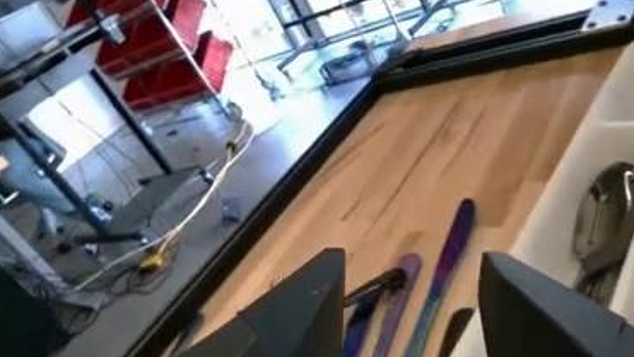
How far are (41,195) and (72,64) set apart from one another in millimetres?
676

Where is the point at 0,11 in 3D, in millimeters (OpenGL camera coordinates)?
(-1273, 678, -2341)

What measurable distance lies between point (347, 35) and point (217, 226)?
1779 millimetres

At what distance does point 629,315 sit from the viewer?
0.261m

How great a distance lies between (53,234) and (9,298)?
31.20 inches

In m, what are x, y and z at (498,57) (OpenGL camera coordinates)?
(0.215, 0.143, -0.638)

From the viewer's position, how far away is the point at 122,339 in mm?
2168

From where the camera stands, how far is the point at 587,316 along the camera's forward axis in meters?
0.073

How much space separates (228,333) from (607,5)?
2.094 feet

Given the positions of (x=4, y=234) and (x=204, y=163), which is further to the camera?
(x=204, y=163)

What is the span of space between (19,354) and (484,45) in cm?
224.4

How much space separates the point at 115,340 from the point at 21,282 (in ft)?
1.597

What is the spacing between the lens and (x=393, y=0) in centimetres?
353.1

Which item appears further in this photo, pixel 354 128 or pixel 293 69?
pixel 293 69

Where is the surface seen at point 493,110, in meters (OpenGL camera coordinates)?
(0.187, 0.072, -0.572)

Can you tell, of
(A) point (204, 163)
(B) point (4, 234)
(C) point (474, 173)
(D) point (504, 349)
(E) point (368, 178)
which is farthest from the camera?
(A) point (204, 163)

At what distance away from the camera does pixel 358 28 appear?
12.092 ft

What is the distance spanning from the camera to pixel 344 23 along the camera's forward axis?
3.742m

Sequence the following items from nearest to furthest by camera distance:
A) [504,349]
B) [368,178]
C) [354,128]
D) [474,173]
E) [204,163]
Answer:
[504,349], [474,173], [368,178], [354,128], [204,163]

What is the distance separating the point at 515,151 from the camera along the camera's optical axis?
0.490 meters

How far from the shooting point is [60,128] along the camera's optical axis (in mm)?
3079

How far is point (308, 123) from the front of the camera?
316.8cm
